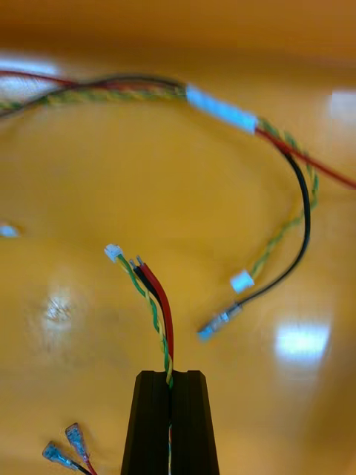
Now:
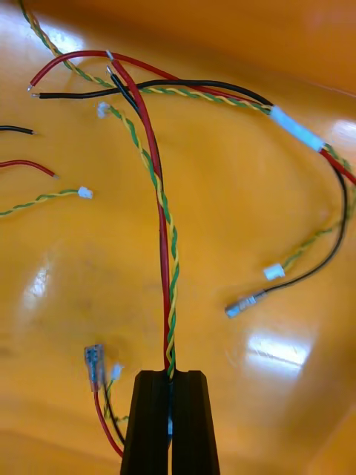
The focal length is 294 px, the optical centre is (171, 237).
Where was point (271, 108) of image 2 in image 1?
[186, 92]
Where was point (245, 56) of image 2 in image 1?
[146, 38]
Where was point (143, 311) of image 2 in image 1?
[108, 349]
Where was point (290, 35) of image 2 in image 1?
[191, 3]
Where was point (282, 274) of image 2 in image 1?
[252, 284]
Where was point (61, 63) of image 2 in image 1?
out of view
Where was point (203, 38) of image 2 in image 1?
[92, 27]
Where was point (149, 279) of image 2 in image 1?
[105, 313]
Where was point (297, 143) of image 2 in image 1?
[233, 127]
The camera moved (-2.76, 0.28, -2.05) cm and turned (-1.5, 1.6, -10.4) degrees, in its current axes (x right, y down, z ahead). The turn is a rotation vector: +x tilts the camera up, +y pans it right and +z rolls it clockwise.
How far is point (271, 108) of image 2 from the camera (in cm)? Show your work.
In image 1: (186, 92)
Lens distortion: small
Without the rotation = (186, 92) rotated by (1.5, -1.6, 10.4) degrees = (205, 87)
Disparity in x = 205 - 271 = -66 px
Pixels from centre = 205 - 171 = 34 px
Depth = (focal length × move right - pixels from centre × move ahead) / disparity = (294 × (-2.76) - 34 × (-2.05)) / (-66) = (-811.44 - (-69.7)) / (-66) = -741.74 / (-66) = 11.2 cm
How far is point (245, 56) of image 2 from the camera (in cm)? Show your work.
In image 1: (146, 38)
Lens distortion: small
Without the rotation = (146, 38) rotated by (1.5, -1.6, 10.4) degrees = (175, 24)
Disparity in x = 175 - 245 = -70 px
Pixels from centre = 175 - 171 = 4 px
Depth = (focal length × move right - pixels from centre × move ahead) / disparity = (294 × (-2.76) - 4 × (-2.05)) / (-70) = (-811.44 - (-8.2)) / (-70) = -803.24 / (-70) = 11.5 cm
